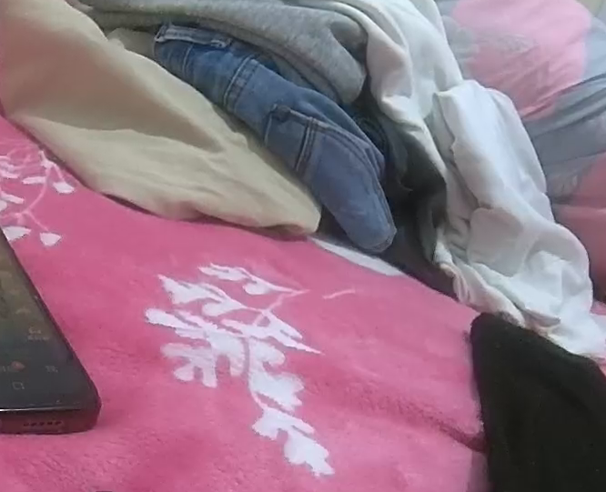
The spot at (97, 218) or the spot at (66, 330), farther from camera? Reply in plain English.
Between the spot at (97, 218) and the spot at (66, 330), the one lying at greater depth is the spot at (97, 218).
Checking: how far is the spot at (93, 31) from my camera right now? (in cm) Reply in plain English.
The camera sees the spot at (93, 31) at a depth of 45.4 cm.
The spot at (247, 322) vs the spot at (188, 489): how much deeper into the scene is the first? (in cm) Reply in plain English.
Behind the spot at (188, 489), at a greater camera distance, sits the spot at (247, 322), by 12.1 cm.
